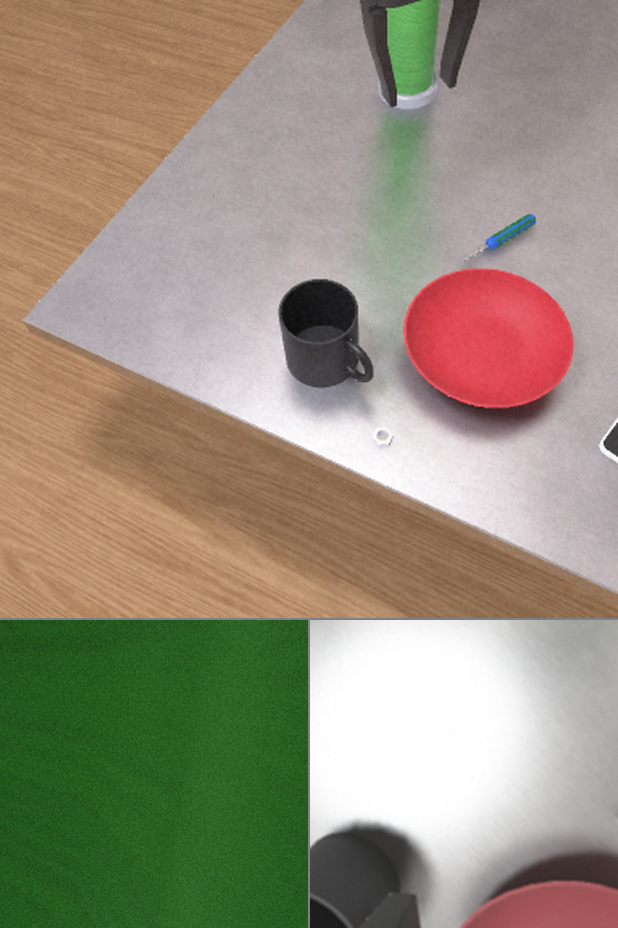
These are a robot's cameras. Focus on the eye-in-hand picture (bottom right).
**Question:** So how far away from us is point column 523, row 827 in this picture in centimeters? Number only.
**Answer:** 36.5

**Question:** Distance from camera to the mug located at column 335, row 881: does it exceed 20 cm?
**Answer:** Yes.

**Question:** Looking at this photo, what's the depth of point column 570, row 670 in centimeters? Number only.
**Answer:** 32.7

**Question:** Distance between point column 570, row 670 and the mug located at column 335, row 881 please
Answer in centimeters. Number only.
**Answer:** 20.9

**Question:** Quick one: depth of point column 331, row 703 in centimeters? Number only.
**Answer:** 36.4

